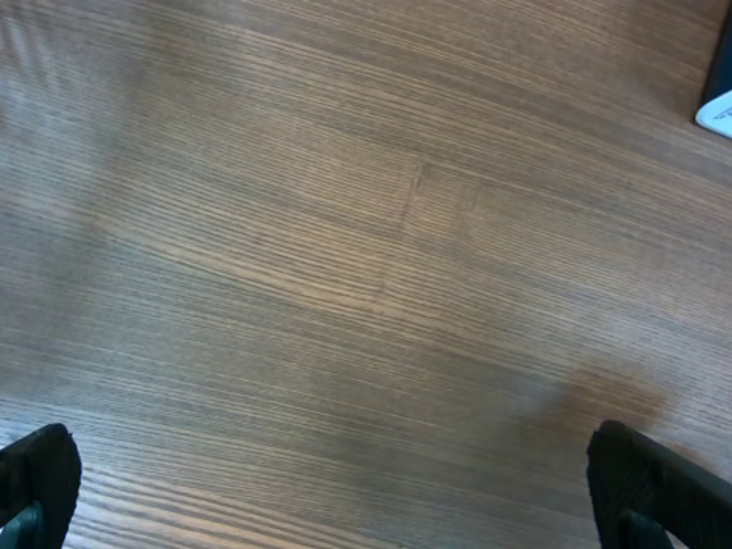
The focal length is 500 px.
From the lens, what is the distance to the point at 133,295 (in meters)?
0.267

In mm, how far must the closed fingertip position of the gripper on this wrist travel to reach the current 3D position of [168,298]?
206

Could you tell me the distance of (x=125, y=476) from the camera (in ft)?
0.880

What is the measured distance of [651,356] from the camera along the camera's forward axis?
1.082ft

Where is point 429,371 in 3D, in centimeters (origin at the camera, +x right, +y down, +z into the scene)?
(3.8, 5.8, 30.1)

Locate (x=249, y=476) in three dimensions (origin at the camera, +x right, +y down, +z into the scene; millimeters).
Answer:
(-68, 117, 281)

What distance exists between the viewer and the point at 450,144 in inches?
11.86

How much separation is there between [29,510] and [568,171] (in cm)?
31.8

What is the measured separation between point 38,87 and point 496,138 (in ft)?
0.860

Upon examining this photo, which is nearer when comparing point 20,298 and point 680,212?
point 20,298

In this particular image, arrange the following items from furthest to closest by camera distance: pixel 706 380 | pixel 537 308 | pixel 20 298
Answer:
1. pixel 706 380
2. pixel 537 308
3. pixel 20 298

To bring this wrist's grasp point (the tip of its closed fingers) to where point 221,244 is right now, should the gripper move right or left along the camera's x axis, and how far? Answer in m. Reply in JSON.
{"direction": "left", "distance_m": 0.075}

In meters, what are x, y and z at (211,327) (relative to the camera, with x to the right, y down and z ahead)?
(-0.088, 0.030, 0.276)

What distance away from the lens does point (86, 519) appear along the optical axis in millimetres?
265

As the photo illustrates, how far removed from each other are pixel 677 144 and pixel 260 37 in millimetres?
272

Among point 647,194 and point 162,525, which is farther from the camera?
point 647,194

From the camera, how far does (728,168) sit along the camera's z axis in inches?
13.32

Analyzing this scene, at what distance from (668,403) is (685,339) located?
43 mm

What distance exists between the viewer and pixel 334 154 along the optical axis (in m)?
0.288

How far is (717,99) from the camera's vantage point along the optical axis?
0.303m

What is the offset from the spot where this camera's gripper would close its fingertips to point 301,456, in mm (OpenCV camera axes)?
(-31, 73, 192)

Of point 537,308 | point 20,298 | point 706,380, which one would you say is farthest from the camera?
point 706,380

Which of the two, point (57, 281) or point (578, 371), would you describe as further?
point (578, 371)

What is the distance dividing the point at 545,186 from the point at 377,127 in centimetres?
11.1

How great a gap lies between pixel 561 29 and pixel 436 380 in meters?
0.231

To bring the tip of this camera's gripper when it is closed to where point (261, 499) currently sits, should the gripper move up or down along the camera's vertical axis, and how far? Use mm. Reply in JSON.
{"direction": "down", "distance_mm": 97}

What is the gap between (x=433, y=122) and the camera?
0.981ft
